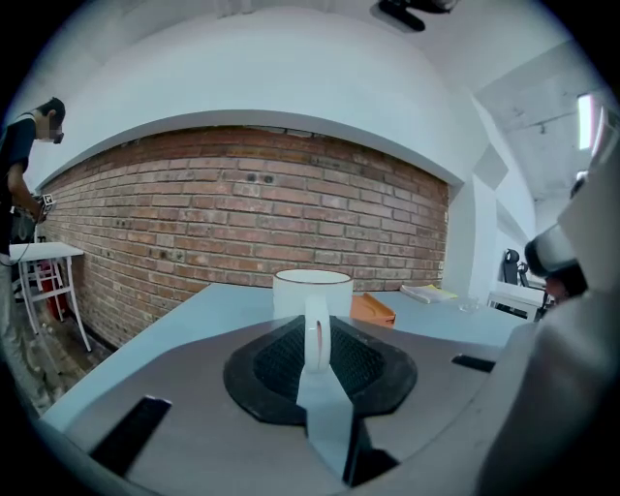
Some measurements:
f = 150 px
Let me know the depth of the larger cup at pixel (x=312, y=291).
Options: 66 mm | 110 mm
Answer: 110 mm
Let me know the depth of the spot at (x=211, y=269).
Options: 2001 mm | 523 mm | 1023 mm | 267 mm
Answer: 523 mm
Let me know the depth of the spot at (x=334, y=226).
Options: 863 mm | 598 mm | 414 mm
Answer: 598 mm
Let me know the depth of the spot at (x=276, y=232).
Options: 128 mm | 61 mm | 561 mm | 267 mm
Answer: 561 mm
Let me know the depth of the spot at (x=195, y=159).
Options: 845 mm | 481 mm
Answer: 481 mm
Let me know the depth of the spot at (x=328, y=134).
Options: 514 mm | 255 mm | 1038 mm
Answer: 514 mm
What's the z-distance of the spot at (x=374, y=182) from the camera?
Options: 2559 mm | 619 mm | 1259 mm | 305 mm
Answer: 619 mm
distance camera the spot at (x=183, y=292)
Options: 502 mm | 327 mm
Answer: 502 mm
